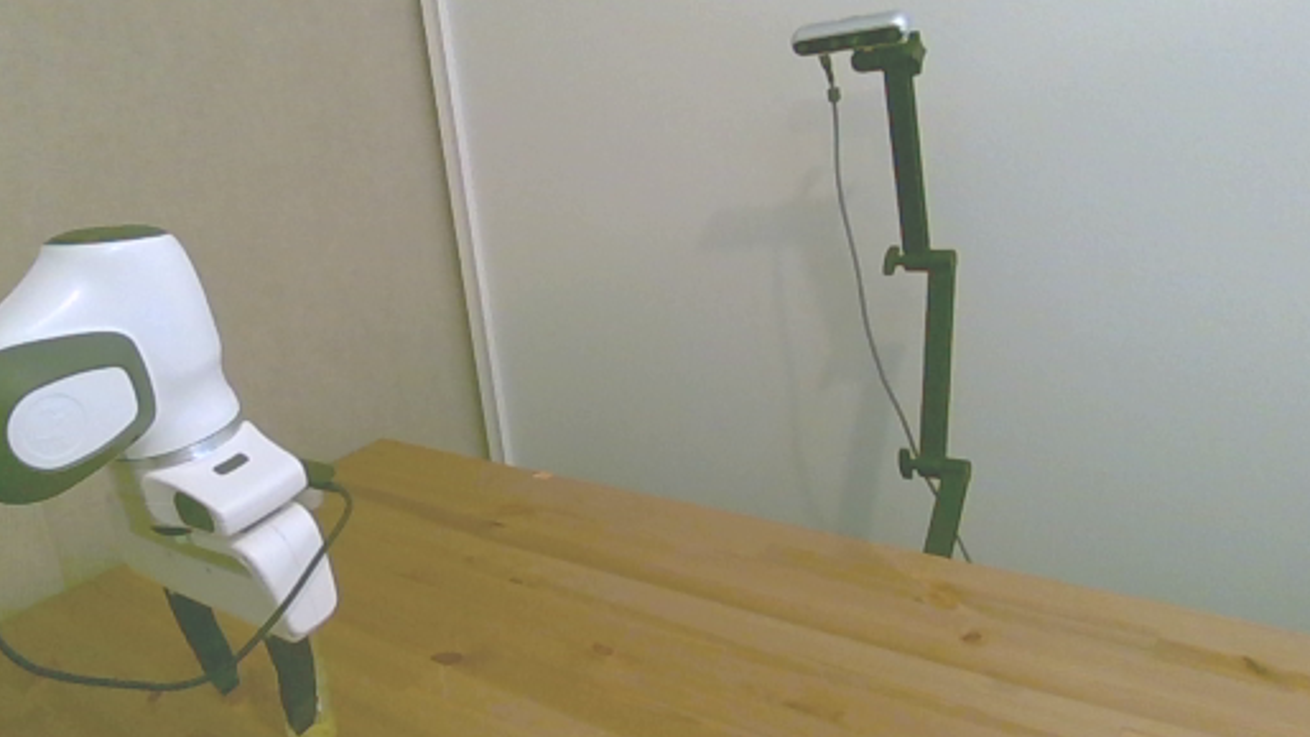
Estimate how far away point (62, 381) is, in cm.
52.3
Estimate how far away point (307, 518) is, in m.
0.611
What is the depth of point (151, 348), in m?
0.578
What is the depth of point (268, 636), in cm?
64.1
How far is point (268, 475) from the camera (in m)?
0.601
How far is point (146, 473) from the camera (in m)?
0.600
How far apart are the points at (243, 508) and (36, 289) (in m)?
0.166
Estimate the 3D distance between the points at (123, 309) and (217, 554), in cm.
17.0
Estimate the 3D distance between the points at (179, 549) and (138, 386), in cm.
15.3
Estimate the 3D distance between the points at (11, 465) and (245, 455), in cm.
13.9
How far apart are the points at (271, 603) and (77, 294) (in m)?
0.213
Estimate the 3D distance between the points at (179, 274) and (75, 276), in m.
0.058
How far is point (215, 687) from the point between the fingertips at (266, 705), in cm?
4.4
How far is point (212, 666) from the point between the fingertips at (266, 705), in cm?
4.9
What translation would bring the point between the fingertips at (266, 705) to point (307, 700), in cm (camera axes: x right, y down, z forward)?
3.7, -1.7, -3.6
